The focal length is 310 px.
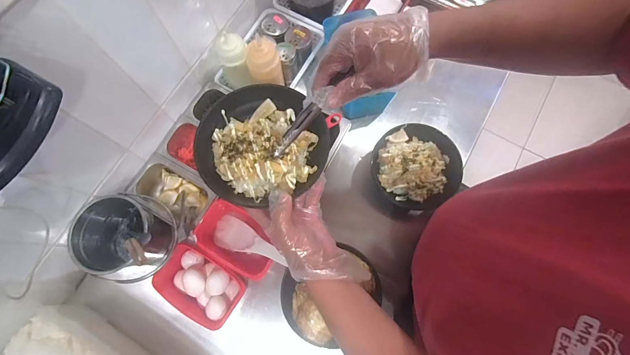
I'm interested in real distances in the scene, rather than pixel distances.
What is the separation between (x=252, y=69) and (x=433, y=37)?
0.381 metres

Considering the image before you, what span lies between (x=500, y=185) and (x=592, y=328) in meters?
0.183

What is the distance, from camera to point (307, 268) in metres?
0.375

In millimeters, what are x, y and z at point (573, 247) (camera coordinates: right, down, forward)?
(196, 53, 236)

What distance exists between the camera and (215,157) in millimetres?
446

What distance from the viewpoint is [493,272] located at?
293 millimetres

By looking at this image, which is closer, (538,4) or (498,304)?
(498,304)

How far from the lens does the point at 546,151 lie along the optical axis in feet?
4.907

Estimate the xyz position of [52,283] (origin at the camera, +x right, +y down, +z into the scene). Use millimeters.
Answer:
(-499, 200, 591)

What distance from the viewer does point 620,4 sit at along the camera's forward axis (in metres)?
0.305

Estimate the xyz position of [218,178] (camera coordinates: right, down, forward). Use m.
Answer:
(-0.133, 0.001, 0.430)

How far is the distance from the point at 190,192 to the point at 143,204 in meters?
0.093

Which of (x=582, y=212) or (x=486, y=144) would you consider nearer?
(x=582, y=212)

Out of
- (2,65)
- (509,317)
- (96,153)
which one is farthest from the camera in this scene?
(96,153)

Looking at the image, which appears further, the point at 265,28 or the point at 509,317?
the point at 265,28

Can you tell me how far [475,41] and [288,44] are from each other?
0.462m

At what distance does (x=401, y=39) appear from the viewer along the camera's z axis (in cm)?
31.9

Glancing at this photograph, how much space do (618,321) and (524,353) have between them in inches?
2.78

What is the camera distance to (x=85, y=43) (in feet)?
1.395

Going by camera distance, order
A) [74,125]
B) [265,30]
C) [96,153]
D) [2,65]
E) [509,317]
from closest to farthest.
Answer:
[509,317] → [2,65] → [74,125] → [96,153] → [265,30]

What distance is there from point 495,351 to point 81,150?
0.616 m

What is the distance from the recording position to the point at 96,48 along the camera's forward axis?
442mm

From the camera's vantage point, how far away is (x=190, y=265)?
0.604 m
